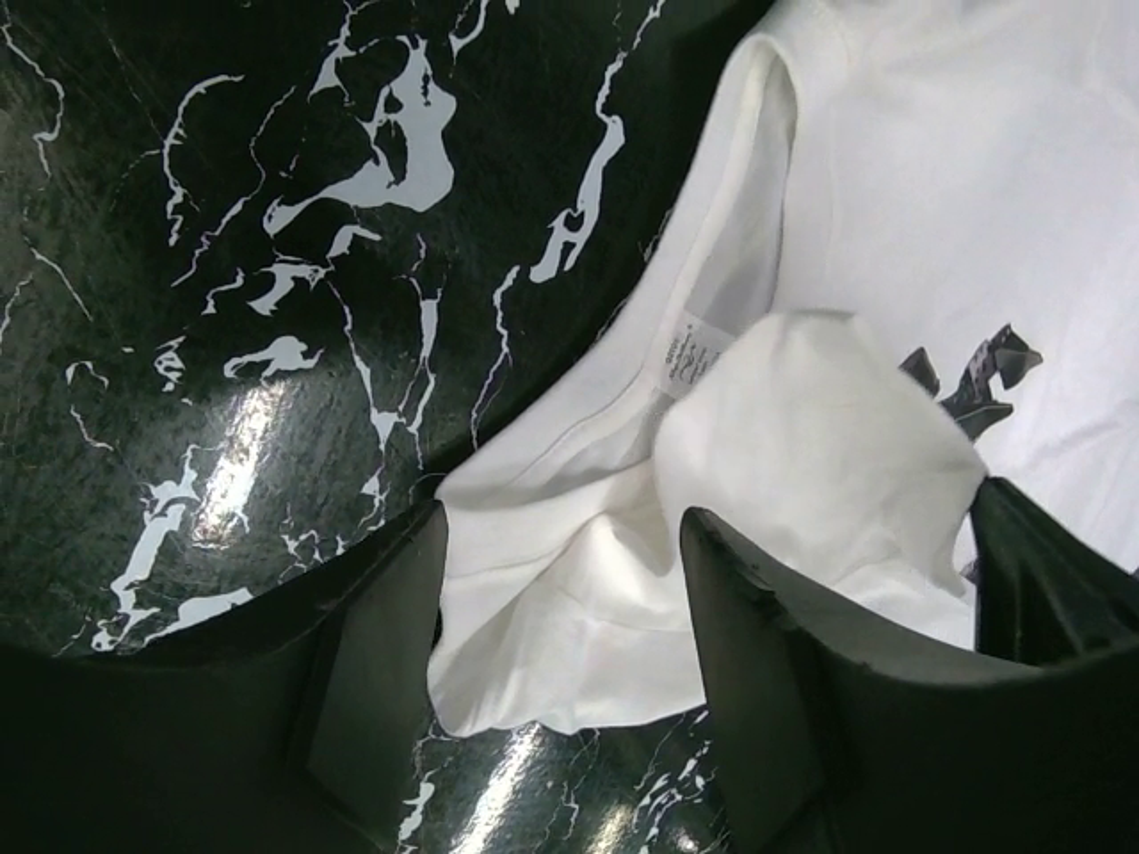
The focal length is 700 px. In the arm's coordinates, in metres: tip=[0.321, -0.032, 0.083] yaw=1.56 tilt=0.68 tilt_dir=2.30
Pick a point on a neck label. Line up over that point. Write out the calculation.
Neck label: at (686, 346)
Going straight down, the gripper lands at: (438, 408)
Error right in the picture ≈ 0.090 m
Error up in the picture ≈ 0.007 m
Picture right, in the arm's axes = (cos(yaw), sin(yaw)) = (cos(1.56), sin(1.56)) = (0.011, 1.000)
Picture up, in the arm's axes = (-sin(yaw), cos(yaw)) = (-1.000, 0.011)
Move = error right × picture right + error up × picture up = 0.090 × (0.011, 1.000) + 0.007 × (-1.000, 0.011) = (-0.006, 0.090) m
Goal = tip + move = (0.321, -0.032) + (-0.006, 0.090) = (0.315, 0.058) m
Distance to move = √((-0.006)² + 0.090²) = 0.090 m
Lined up already (within 0.02 m)? 0.090 ≥ 0.02, so no
